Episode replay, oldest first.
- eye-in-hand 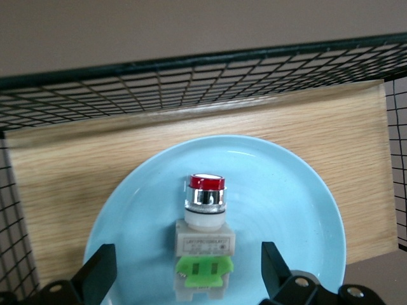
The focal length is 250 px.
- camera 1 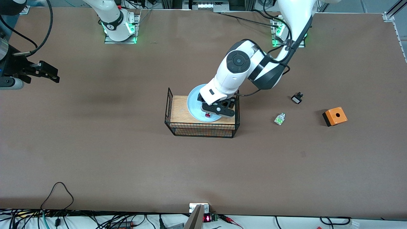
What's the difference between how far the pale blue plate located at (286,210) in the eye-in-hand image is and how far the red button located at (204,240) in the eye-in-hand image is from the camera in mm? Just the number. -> 39
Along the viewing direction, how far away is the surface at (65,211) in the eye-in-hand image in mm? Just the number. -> 168
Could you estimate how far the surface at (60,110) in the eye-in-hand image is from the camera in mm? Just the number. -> 130
